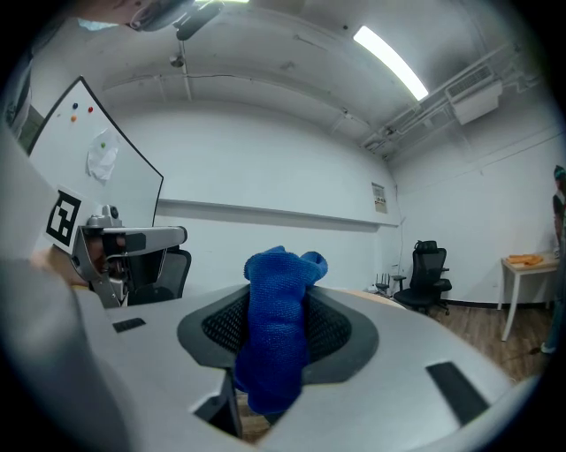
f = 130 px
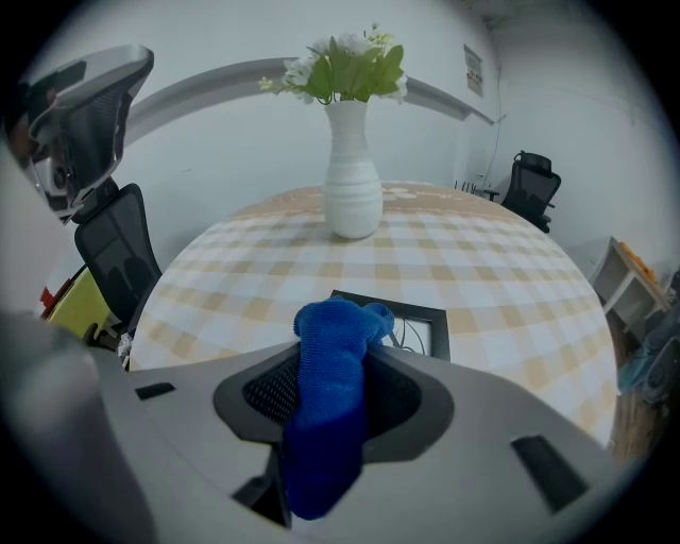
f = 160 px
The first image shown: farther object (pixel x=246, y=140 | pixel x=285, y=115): Pixel x=285, y=115
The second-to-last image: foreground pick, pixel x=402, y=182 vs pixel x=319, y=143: Pixel x=319, y=143
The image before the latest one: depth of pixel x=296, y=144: 1.69 m
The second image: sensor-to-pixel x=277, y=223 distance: 0.35 m
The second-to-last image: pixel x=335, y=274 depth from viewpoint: 1.69 m
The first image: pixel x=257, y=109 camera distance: 1.61 m
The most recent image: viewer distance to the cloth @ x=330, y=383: 0.07 m
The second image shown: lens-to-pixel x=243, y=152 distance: 0.77 m
